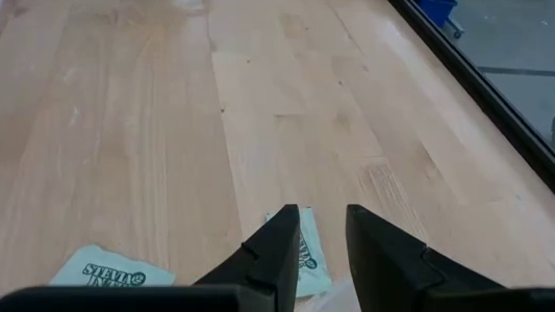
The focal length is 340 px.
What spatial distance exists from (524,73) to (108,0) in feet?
9.63

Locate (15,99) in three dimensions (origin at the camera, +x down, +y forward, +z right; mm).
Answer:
(-45, 271, -207)

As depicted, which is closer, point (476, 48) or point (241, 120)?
point (241, 120)

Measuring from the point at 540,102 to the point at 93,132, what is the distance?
2745 millimetres

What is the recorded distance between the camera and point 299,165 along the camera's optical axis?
279 mm

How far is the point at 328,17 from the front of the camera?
477 mm

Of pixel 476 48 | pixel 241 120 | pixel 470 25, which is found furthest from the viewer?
pixel 470 25

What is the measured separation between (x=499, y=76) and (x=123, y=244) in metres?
2.77

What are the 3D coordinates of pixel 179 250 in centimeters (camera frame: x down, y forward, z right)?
(6.0, 21.3, -6.2)

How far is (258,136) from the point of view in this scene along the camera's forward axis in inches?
11.54

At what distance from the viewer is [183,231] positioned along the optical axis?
222 millimetres

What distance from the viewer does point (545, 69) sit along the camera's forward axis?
2551 mm

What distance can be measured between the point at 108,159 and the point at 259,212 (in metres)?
0.12

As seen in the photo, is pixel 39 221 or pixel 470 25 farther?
pixel 470 25

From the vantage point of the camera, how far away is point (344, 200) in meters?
0.26

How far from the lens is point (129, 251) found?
207 millimetres

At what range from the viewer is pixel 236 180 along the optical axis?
10.13 inches

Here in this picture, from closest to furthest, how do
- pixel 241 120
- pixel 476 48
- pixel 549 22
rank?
pixel 241 120 < pixel 476 48 < pixel 549 22

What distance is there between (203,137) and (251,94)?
0.248 feet

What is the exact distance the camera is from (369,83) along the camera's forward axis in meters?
0.38

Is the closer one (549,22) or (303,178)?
(303,178)

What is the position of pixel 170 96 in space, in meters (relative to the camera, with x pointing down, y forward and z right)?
(-0.054, 0.306, -0.096)

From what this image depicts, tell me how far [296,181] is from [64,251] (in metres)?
0.16
